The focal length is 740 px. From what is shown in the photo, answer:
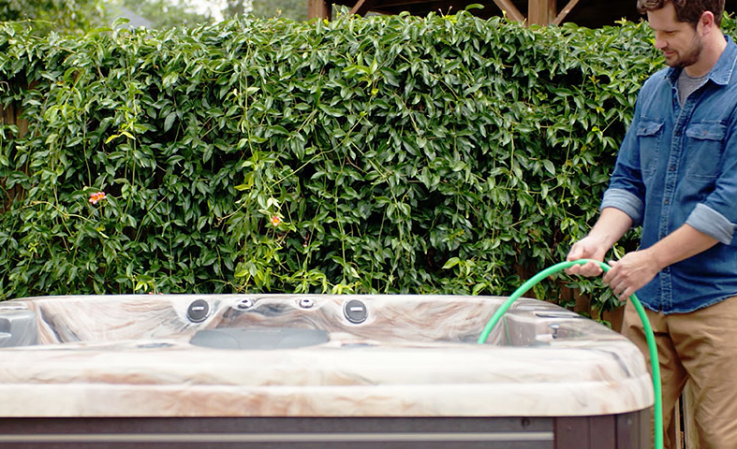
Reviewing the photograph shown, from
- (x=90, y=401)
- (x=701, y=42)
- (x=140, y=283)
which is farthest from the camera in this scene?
(x=140, y=283)

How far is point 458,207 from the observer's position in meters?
2.71

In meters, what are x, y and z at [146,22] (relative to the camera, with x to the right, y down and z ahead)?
(-4.78, -4.34, 15.89)

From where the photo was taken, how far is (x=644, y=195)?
206 centimetres

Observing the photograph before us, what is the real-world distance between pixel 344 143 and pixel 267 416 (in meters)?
1.59

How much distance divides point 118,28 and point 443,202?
1.39m

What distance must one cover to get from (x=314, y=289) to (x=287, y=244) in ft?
0.63

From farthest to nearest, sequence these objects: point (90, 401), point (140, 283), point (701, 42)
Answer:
point (140, 283), point (701, 42), point (90, 401)

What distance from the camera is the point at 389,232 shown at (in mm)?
2730

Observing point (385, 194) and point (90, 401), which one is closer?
point (90, 401)

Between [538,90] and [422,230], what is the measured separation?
69 cm

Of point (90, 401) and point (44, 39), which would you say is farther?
point (44, 39)

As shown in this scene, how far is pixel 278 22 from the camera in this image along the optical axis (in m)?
2.77

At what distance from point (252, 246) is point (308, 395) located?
58.7 inches

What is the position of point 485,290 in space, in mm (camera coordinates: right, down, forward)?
(440, 249, 2778)

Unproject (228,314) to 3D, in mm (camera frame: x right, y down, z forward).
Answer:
(-435, 282, 2290)

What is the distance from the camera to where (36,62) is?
2.82 meters

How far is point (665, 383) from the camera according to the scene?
193cm

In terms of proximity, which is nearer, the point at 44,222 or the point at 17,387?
the point at 17,387

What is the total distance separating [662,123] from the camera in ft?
6.29

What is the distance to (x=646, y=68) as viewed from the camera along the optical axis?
2801mm

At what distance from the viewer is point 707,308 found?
179 cm

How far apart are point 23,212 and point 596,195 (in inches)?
84.6
